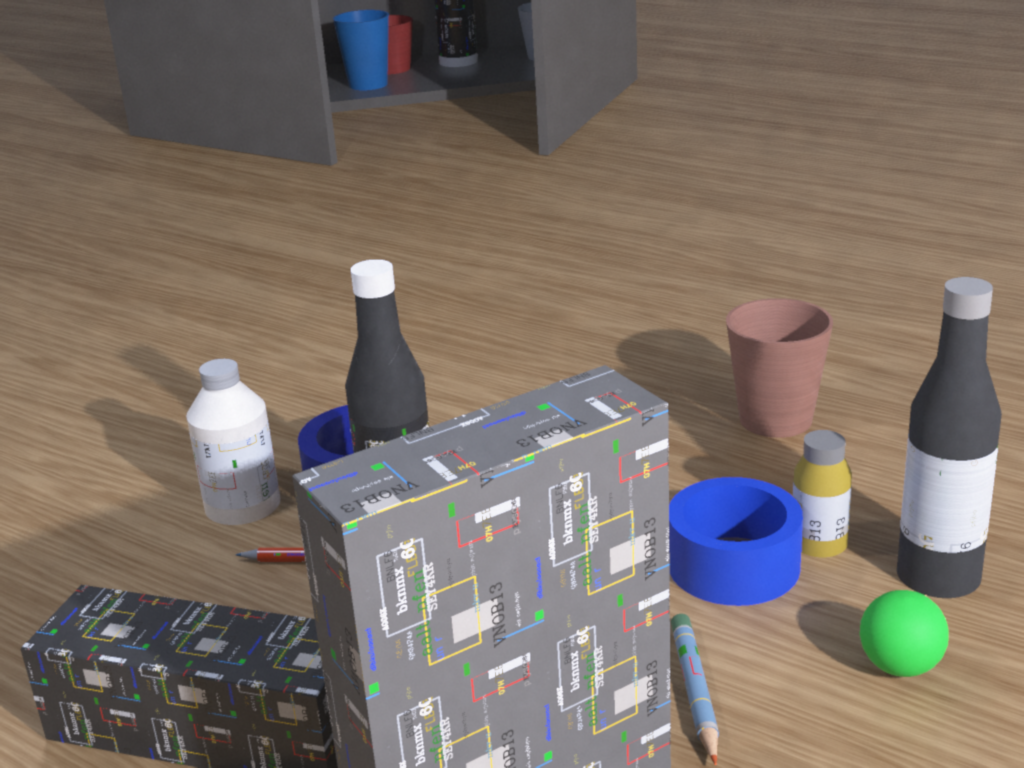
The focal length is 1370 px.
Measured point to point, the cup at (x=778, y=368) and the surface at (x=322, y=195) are 853 mm apart.
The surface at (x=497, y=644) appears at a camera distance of 730 mm.
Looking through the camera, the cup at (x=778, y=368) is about 1156 mm away.
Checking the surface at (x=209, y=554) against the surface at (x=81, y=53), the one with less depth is the surface at (x=209, y=554).
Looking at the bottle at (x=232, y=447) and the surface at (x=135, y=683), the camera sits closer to the surface at (x=135, y=683).
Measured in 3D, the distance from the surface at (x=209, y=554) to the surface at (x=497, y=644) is 429 mm.
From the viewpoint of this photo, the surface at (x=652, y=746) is 834 mm away.
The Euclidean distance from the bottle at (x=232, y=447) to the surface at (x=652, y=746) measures 437 mm.
